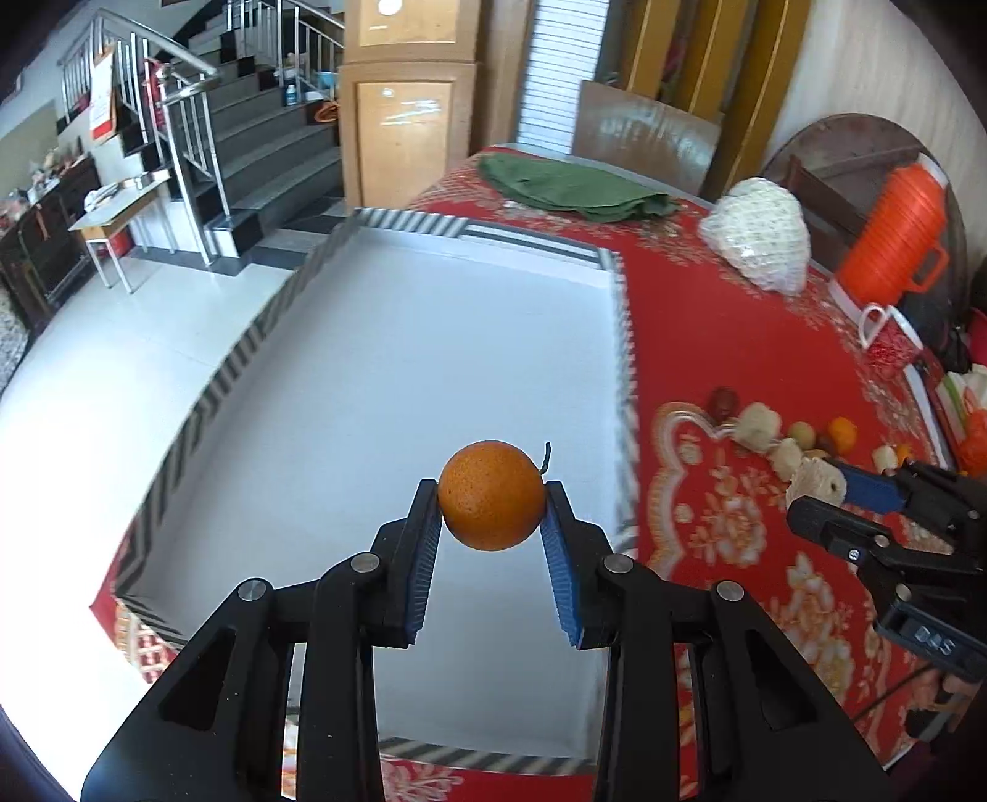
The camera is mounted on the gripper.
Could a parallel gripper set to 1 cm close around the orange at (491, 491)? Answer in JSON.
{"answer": false}

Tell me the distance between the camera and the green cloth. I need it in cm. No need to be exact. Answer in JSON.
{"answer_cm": 39}

